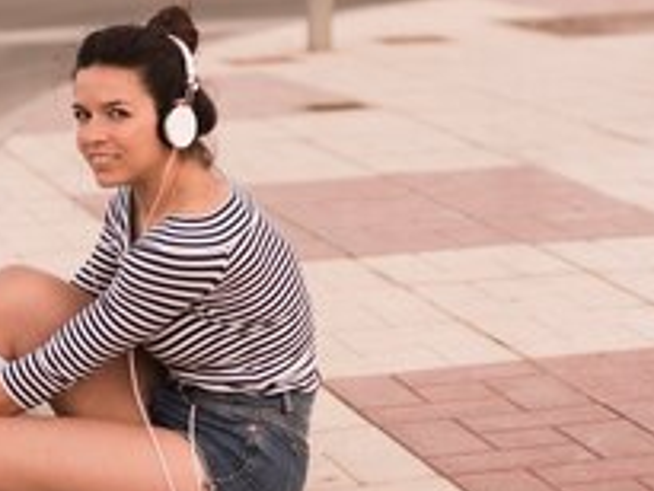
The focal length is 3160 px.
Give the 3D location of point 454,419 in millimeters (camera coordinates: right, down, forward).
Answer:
(308, 419, 7602)

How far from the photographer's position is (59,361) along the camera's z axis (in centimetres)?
633

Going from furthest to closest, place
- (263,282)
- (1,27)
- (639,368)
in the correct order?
(1,27), (639,368), (263,282)

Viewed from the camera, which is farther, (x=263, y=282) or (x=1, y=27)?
(x=1, y=27)

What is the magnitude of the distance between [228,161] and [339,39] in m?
4.15

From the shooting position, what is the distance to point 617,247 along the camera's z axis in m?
9.82

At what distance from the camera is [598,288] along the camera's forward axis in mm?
9171

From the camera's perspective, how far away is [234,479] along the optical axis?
635 centimetres

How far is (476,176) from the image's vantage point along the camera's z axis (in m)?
11.3

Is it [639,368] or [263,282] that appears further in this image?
[639,368]

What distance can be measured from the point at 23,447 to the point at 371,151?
5.93 metres

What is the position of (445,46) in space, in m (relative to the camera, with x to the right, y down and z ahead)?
(0.58, -0.97, 15.44)

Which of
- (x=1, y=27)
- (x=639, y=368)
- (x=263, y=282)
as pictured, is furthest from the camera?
(x=1, y=27)

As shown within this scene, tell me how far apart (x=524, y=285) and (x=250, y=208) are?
2.88 metres

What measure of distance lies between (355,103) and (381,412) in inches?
229

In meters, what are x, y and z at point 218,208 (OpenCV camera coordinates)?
(-0.22, -0.07, 6.42)

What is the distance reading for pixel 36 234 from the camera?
33.8ft

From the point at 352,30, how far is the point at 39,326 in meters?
9.85

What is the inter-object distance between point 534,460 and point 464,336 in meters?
1.42

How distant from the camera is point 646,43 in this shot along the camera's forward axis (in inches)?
603

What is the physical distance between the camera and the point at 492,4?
17.5m

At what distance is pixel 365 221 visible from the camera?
1047 centimetres
